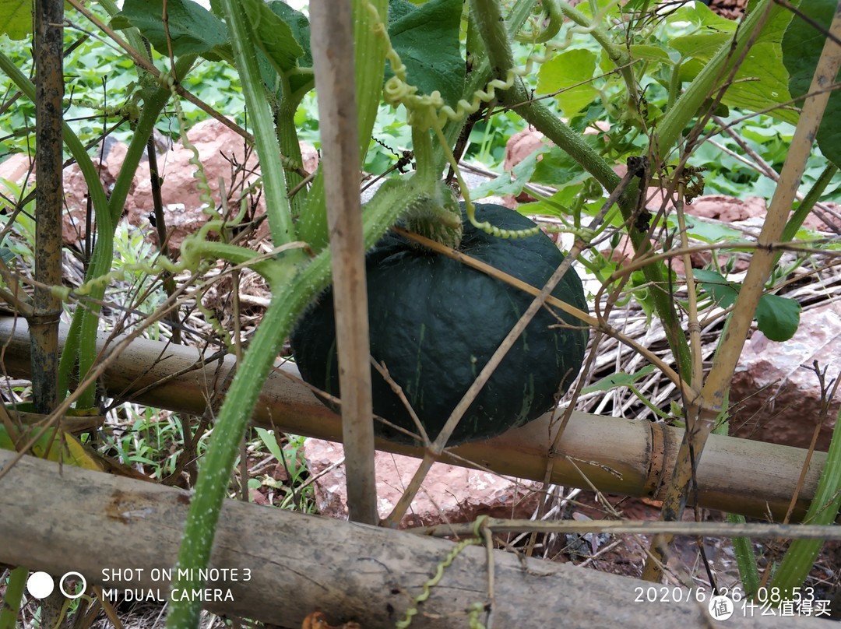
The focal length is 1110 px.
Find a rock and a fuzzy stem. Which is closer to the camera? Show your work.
Rock: at (433, 494), depth ≈ 95.0 cm
Fuzzy stem: at (107, 237), depth ≈ 65.9 cm
Compare the depths: 65.9 < 95.0
Answer: fuzzy stem
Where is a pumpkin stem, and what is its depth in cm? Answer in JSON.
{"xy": [437, 216], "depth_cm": 58.0}
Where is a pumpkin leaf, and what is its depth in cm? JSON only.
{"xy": [767, 308], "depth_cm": 66.1}
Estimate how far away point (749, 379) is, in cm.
95.9
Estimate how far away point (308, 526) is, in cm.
47.2
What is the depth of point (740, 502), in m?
0.632
